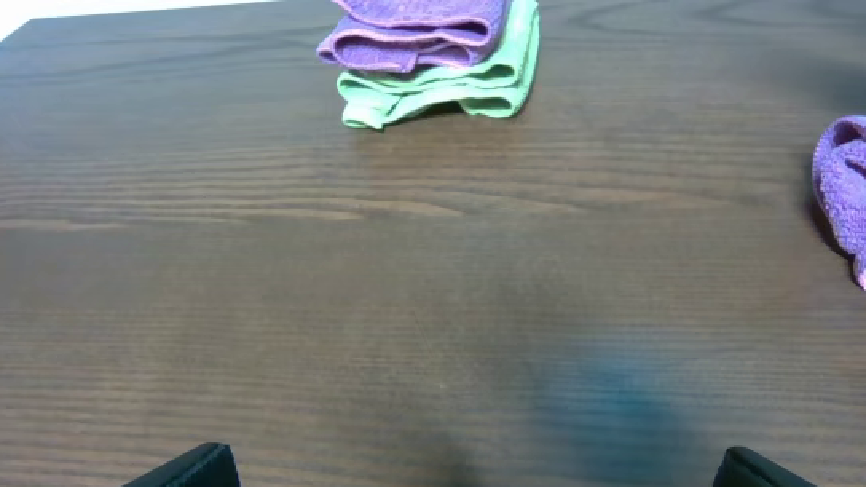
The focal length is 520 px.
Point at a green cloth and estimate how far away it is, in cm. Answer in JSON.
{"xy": [488, 87], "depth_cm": 36.0}
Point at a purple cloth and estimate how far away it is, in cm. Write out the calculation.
Position in the image: (396, 34)
Edge pixels: (329, 36), (499, 36)
Apparent size = 499 - 329 = 170 px
Real size ≈ 11.4 cm
Distance from the camera = focal length * real size / apparent size = 520 * 11.4 / 170 = 34.9 cm
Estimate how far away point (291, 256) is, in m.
0.303
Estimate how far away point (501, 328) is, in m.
0.257
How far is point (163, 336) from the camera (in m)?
0.274
